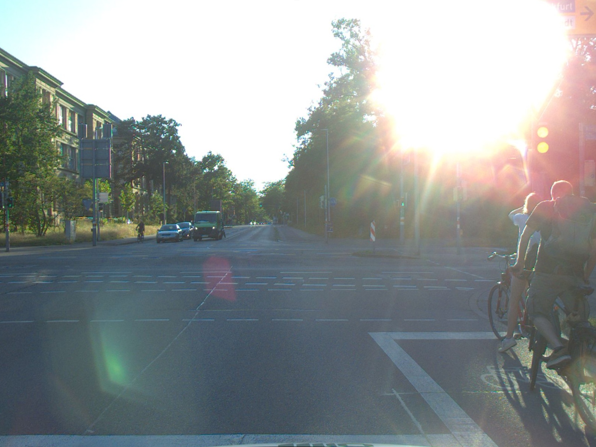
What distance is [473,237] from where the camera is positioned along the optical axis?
141 ft

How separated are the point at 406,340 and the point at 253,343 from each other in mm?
1977

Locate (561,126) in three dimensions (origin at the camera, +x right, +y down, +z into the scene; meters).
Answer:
(17.30, -6.09, 39.54)

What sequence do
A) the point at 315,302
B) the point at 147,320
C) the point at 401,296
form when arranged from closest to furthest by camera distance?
the point at 147,320
the point at 315,302
the point at 401,296

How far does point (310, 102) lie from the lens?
5571 centimetres

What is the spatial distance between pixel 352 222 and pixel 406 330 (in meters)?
39.5

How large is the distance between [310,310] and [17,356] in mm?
4862

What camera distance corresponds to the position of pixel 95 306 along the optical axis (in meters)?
10.8

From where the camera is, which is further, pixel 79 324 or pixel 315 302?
pixel 315 302

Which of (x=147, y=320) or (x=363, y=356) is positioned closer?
(x=363, y=356)

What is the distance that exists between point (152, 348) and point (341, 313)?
3.82 m

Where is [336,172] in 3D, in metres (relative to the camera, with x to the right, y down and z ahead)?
(3.51, -4.39, 54.62)

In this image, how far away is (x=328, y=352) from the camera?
7.08m

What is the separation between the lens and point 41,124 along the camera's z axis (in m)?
45.4

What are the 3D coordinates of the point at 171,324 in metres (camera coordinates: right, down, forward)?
(-1.88, 1.43, 8.91)

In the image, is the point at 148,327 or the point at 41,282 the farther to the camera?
the point at 41,282

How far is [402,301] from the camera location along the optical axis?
1146cm

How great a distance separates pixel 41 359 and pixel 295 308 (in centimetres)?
465

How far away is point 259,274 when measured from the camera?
1724 cm

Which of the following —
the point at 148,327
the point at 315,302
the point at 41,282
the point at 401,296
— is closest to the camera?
the point at 148,327

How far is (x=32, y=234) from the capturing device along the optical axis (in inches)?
1613

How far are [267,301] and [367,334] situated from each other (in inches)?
145

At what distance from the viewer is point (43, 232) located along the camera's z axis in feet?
137
